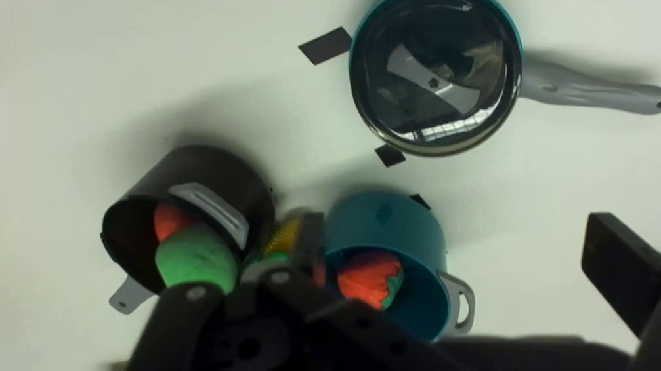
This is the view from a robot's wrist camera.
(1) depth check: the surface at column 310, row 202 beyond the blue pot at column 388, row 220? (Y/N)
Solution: Y
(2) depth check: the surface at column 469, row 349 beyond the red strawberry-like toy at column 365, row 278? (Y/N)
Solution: N
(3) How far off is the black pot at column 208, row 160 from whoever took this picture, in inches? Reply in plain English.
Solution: The black pot at column 208, row 160 appears at a camera distance of 14.8 in.
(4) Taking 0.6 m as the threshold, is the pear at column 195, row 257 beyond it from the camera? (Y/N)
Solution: N
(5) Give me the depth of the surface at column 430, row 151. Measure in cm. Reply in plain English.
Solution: The camera sees the surface at column 430, row 151 at a depth of 33.5 cm.
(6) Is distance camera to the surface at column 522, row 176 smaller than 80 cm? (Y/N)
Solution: Y
